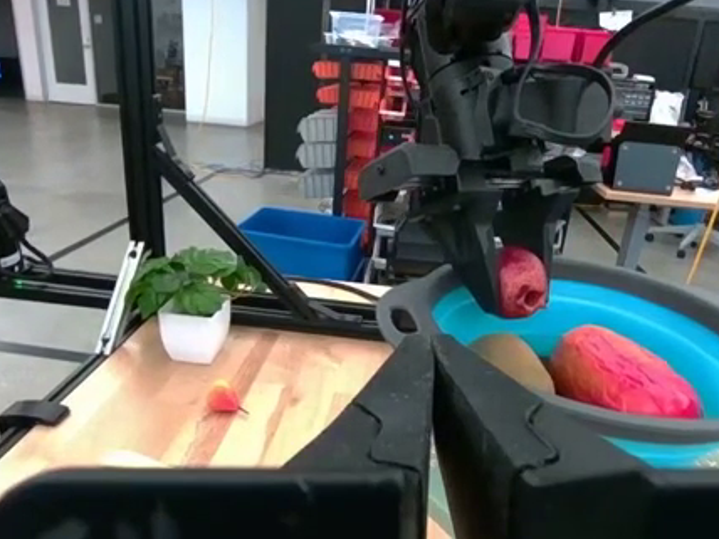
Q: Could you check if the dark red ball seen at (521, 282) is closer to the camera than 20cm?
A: No
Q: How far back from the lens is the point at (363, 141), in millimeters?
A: 2644mm
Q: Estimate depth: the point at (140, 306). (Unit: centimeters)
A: 62.3cm
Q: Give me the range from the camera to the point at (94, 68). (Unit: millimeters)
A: 5372mm
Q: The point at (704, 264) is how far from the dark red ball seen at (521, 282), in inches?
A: 154.4in
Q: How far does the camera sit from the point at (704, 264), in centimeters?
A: 357.0cm
